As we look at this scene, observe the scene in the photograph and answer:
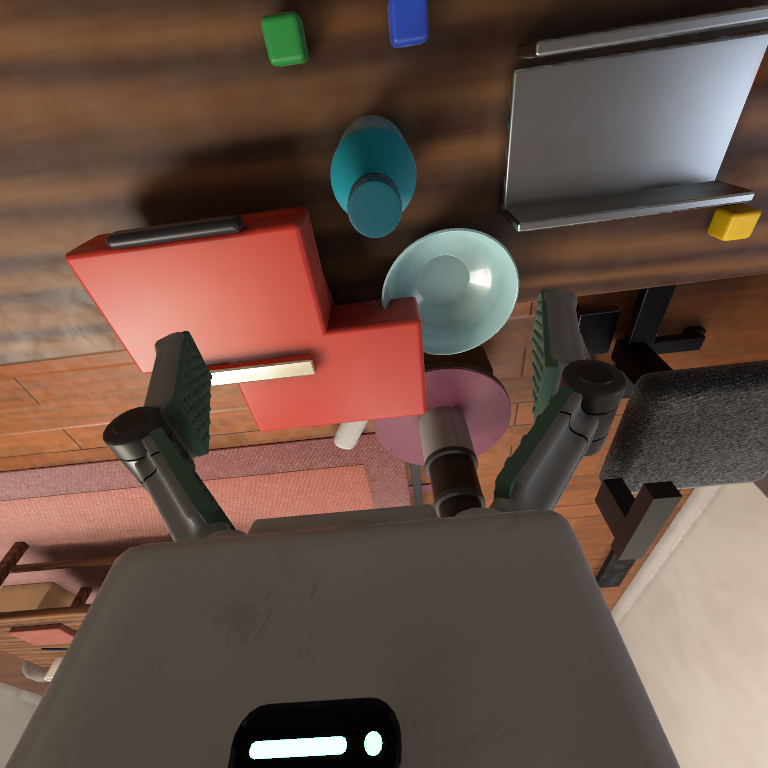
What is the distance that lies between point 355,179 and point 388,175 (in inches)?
0.85

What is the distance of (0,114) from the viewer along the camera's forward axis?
343 mm

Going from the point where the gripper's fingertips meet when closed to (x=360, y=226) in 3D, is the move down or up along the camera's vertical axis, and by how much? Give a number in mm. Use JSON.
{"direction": "up", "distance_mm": 73}

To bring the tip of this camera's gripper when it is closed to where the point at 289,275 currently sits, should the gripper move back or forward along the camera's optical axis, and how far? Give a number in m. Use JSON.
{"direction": "forward", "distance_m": 0.197}

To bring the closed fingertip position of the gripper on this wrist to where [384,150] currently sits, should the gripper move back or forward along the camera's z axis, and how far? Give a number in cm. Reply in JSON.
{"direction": "forward", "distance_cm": 9.5}

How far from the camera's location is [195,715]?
0.147ft

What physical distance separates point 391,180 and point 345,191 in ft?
0.155

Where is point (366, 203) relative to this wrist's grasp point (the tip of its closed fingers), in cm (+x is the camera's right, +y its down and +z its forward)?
(-0.2, -8.3, 5.8)

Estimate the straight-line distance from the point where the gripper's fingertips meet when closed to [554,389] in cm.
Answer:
7.7

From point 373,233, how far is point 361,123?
135 millimetres

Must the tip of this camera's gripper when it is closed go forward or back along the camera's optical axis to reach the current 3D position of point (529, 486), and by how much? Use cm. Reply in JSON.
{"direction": "back", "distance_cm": 7.4}

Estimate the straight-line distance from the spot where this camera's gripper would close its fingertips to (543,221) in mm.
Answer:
292

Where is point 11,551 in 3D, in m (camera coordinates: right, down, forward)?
(-2.087, 0.939, 2.101)

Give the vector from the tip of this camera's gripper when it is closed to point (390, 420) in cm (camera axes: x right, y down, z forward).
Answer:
(3.0, 14.5, 112.3)

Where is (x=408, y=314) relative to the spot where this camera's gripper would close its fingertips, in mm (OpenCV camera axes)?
(34, -54, 243)

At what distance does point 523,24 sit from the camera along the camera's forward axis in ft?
1.034

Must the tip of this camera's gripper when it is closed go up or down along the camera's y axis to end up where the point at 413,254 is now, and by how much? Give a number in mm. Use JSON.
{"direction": "up", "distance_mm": 124}

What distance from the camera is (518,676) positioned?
4.4 cm

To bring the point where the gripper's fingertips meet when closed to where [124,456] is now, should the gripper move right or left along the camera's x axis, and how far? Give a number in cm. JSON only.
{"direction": "left", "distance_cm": 6.6}

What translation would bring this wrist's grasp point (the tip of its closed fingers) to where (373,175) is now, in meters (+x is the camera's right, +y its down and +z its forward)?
(0.002, -0.100, 0.060)
